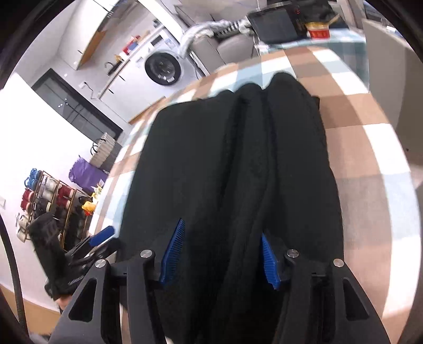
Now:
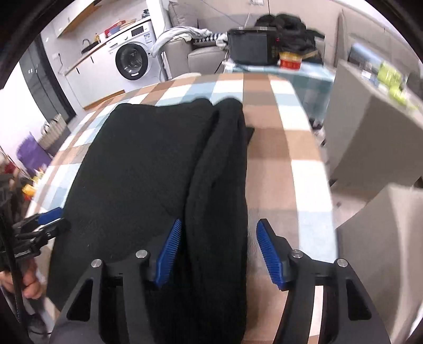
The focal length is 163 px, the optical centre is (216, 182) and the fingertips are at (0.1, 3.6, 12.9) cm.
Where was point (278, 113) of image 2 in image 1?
[334, 81]
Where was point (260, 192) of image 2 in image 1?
[344, 161]
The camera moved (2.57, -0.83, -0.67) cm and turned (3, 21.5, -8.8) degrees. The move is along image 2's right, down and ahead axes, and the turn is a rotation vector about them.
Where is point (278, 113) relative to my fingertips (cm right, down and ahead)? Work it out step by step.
Same point in image 1: (334, 81)
Lens distortion: too large to triangulate
Depth by eye ≈ 23.2 cm
Right of the camera ≈ 10.0 cm
Down from the camera ≈ -11.0 cm
From the fingertips = (right, down, depth) − fingertips = (10.0, -11.0, 23.2) − (0.1, 3.6, 12.9) = (9.9, -14.6, 10.3) cm
Would closing now pinch that exact spot? no
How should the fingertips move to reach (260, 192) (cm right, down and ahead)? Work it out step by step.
Same point in image 1: (344, 161)
Lens distortion: too large to triangulate
Depth by eye ≈ 15.9 cm
Right of the camera = (x − centre x) × depth / focal length = (260 − 216) × 15.9 / 163 = 4.3 cm
Down from the camera = (y − centre y) × depth / focal length = (192 − 182) × 15.9 / 163 = 1.0 cm
From the fingertips = (right, down, depth) − fingertips = (4.3, 1.0, 15.9) − (0.1, 3.6, 12.9) = (4.2, -2.6, 3.0) cm
Would closing now pinch that exact spot? no
